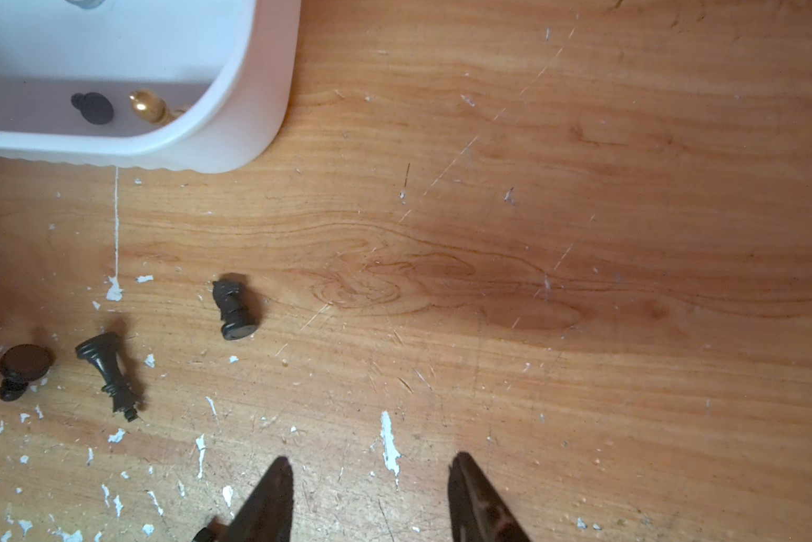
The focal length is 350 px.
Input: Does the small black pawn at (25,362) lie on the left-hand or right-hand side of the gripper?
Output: left
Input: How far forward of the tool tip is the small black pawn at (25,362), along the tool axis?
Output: 0.092 m
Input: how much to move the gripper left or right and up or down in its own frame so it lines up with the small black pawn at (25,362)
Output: 0.196 m left, 0.043 m down
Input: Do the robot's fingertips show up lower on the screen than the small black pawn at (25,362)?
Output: yes
